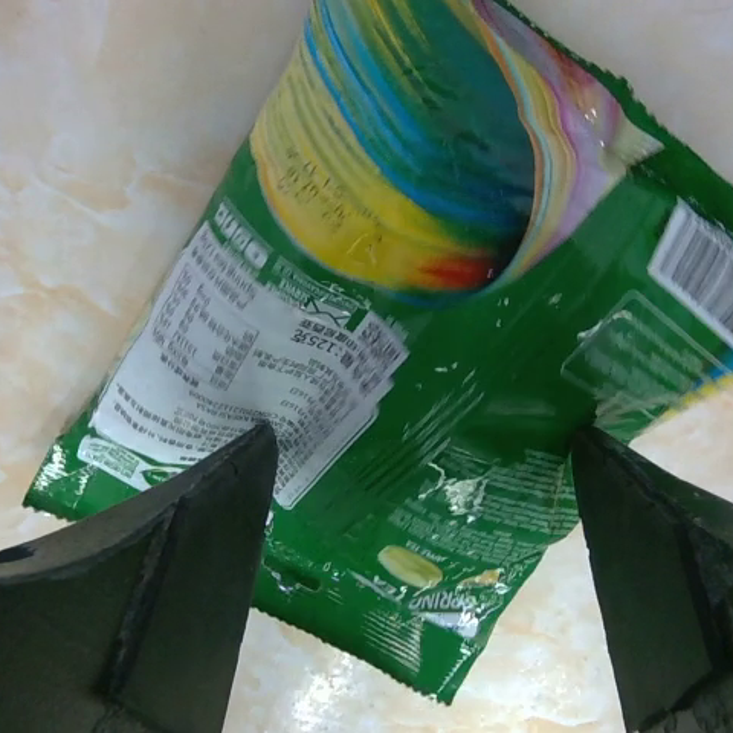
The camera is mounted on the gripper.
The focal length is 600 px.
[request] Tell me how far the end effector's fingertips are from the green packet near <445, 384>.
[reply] It measures 23 mm.
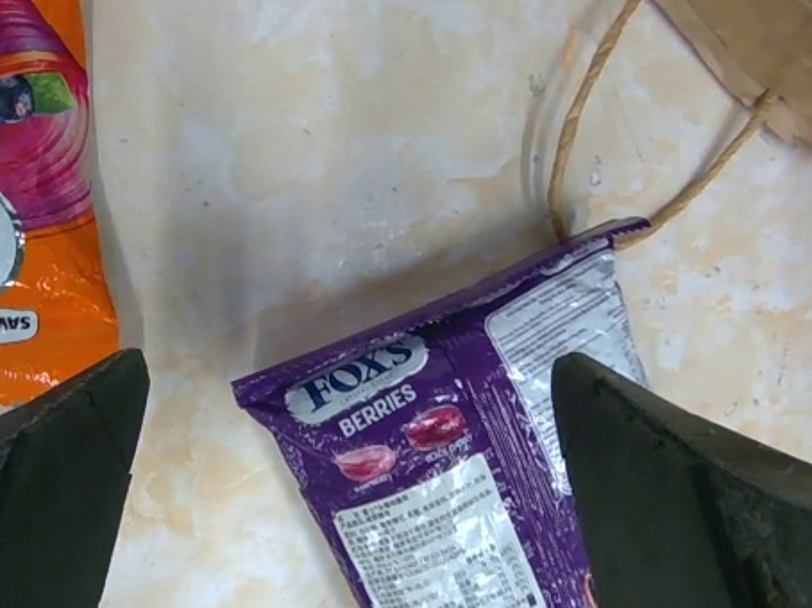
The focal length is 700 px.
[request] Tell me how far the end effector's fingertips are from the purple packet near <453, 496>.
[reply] It measures 77 mm.
